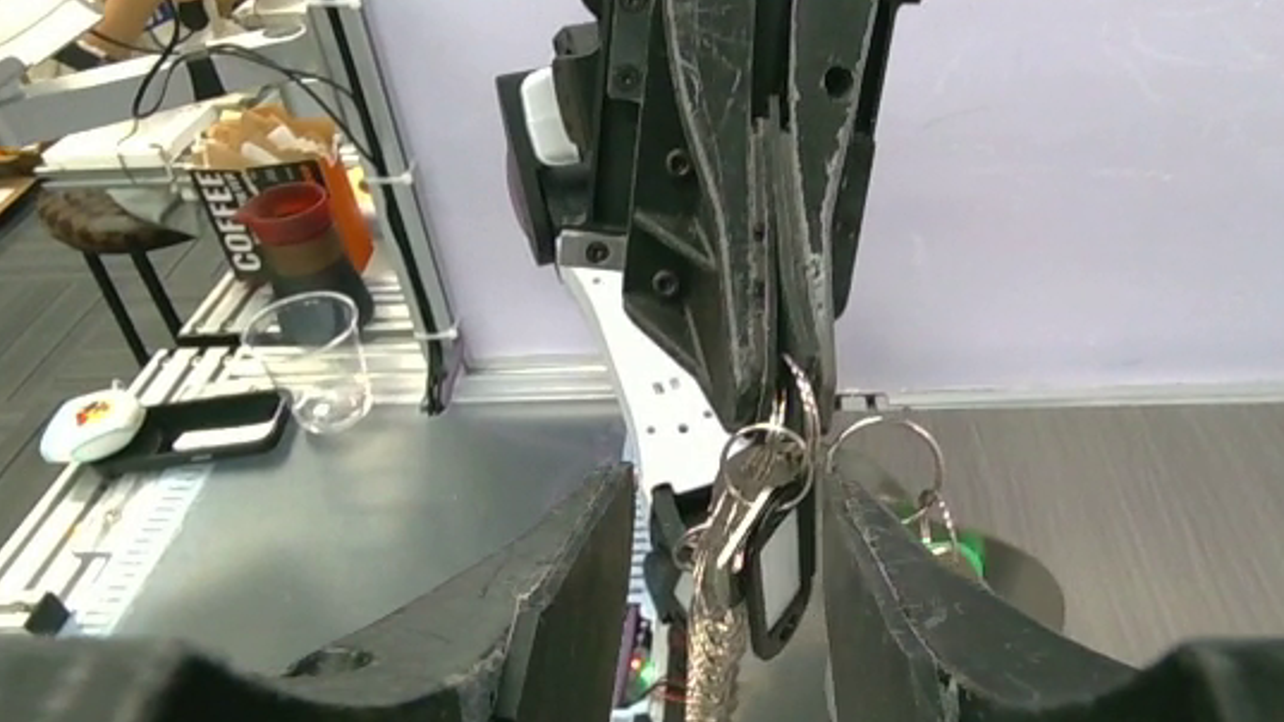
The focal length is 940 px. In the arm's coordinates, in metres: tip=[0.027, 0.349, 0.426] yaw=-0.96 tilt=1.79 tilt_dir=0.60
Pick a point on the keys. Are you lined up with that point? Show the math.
Keys: pixel (761, 469)
Spot straight below the gripper: below the image
Offset right in the image ≈ 0.006 m
Offset up in the image ≈ 0.020 m
Image right, in the arm's axes = (cos(yaw), sin(yaw)) = (cos(-0.96), sin(-0.96)) = (0.574, -0.819)
Image up, in the arm's axes = (-sin(yaw), cos(yaw)) = (0.819, 0.574)
Move = offset right × image right + offset up × image up = 0.006 × (0.574, -0.819) + 0.020 × (0.819, 0.574) = (0.020, 0.007) m
Goal = tip + move = (0.027, 0.349) + (0.020, 0.007) = (0.047, 0.356) m
Distance to move = √(0.020² + 0.007²) = 0.021 m
Lined up (within 0.02 m)? 0.021 ≥ 0.02, so no
